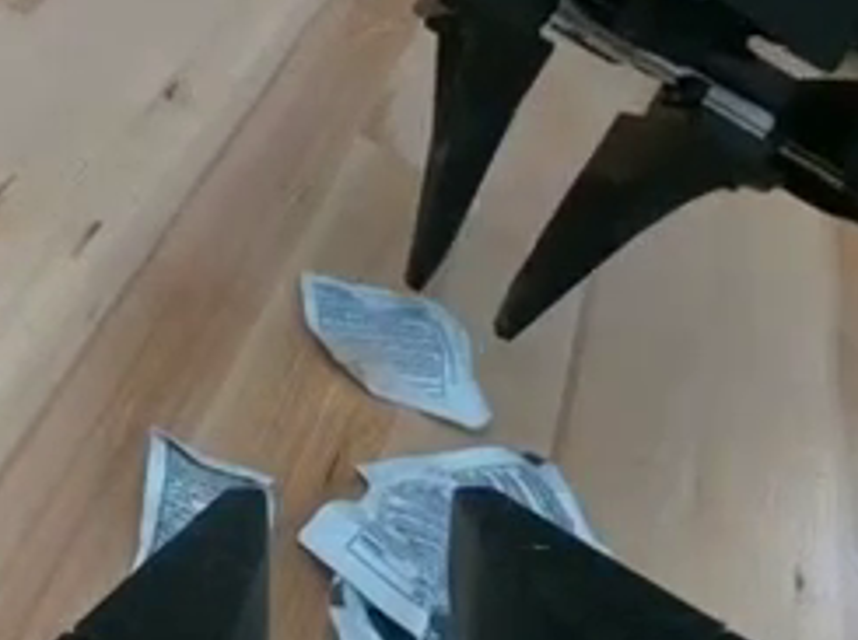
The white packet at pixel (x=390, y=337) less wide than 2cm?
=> no
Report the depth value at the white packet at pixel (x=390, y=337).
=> 31.0cm
